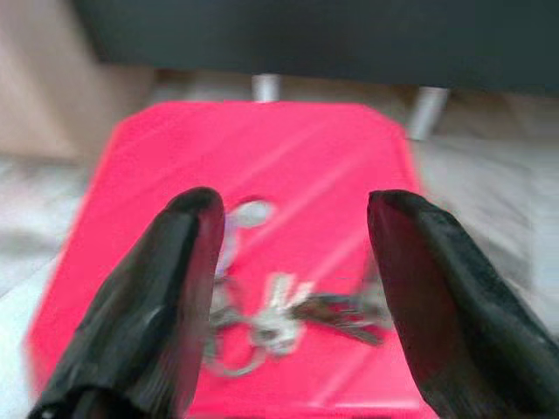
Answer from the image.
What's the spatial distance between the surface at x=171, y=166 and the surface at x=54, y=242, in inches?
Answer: 24.1 in
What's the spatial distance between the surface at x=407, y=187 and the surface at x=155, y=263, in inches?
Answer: 9.2 in
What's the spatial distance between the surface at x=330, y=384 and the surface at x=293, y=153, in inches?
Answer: 6.7 in
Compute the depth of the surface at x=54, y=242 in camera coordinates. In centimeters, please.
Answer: 74.0 cm
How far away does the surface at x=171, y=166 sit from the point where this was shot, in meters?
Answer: 0.279 m
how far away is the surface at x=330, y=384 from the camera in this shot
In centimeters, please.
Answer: 18.1 cm
